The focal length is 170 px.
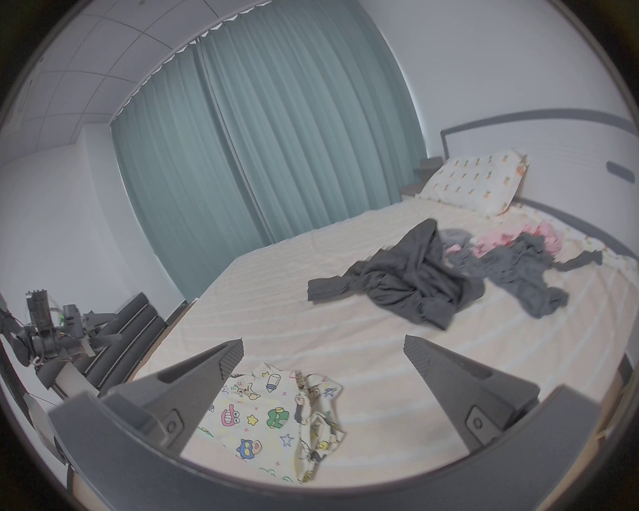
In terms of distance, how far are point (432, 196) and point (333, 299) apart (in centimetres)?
97.8

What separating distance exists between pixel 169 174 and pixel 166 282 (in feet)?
4.526

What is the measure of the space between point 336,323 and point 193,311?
33.64 inches

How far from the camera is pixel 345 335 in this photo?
0.396 m

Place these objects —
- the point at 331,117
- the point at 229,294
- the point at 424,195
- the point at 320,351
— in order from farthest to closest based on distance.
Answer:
the point at 331,117
the point at 424,195
the point at 229,294
the point at 320,351

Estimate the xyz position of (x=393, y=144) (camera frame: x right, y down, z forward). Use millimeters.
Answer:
(698, -1043, 1362)

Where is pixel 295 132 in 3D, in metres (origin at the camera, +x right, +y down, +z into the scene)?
(-0.208, -1.056, 1.273)

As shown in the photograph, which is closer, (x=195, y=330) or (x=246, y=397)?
(x=246, y=397)

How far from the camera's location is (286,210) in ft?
5.105

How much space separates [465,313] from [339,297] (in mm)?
351

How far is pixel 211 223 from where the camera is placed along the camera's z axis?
163.1 cm

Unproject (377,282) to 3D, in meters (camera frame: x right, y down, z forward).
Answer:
(0.155, 0.072, 0.438)

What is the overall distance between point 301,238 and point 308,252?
33.7 cm

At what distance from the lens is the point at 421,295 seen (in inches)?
13.95

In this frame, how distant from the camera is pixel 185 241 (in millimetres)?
1707

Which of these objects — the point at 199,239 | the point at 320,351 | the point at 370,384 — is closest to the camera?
the point at 370,384

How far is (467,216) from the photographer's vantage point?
64.6 centimetres

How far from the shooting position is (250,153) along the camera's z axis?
1338mm

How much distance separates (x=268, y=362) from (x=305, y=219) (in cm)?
134.7

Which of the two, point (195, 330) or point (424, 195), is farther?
point (424, 195)

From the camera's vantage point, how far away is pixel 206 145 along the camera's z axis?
1257mm

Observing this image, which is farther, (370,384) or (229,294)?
(229,294)

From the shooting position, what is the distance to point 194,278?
1.938 metres
